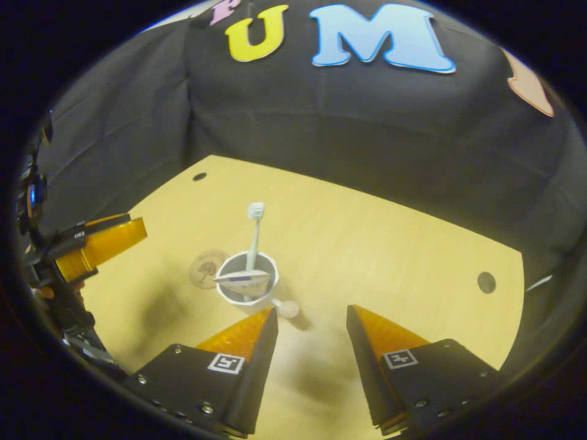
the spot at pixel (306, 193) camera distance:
19.9 inches.
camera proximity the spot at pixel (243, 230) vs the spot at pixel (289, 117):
The spot at pixel (243, 230).
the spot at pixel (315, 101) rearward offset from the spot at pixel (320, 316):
7.0 inches.
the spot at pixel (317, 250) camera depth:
14.2 inches.
